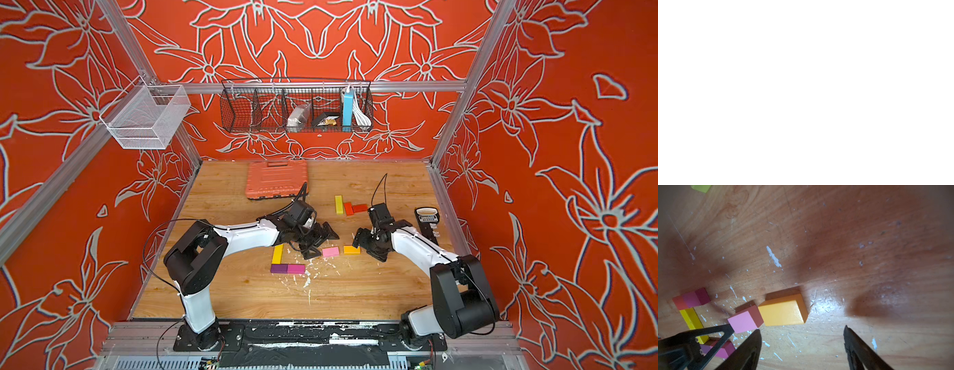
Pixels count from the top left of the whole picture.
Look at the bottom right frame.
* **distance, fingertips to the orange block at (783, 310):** 3.8 cm
